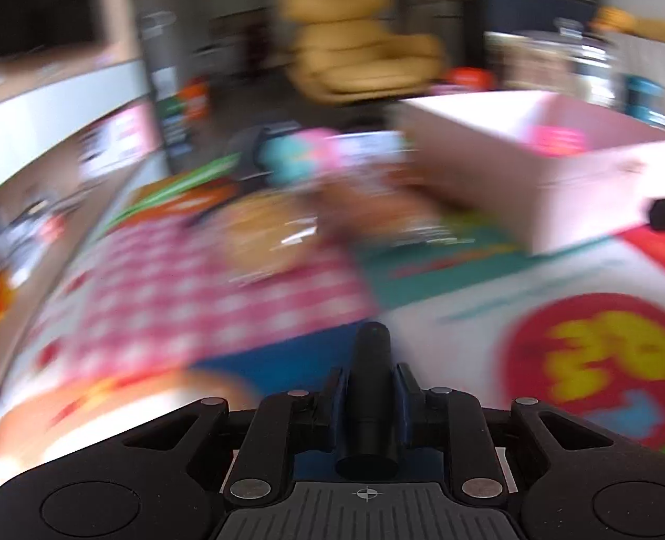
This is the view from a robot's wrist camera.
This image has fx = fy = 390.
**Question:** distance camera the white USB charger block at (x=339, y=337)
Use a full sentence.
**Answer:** This image doesn't seem to have a white USB charger block in it.

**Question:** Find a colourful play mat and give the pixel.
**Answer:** (x=601, y=353)

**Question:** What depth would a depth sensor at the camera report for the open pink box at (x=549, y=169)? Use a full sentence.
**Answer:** The picture puts the open pink box at (x=549, y=169) at a depth of 196 mm.

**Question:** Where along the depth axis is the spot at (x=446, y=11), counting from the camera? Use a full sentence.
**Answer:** The camera's distance to the spot at (x=446, y=11) comes out to 3166 mm.

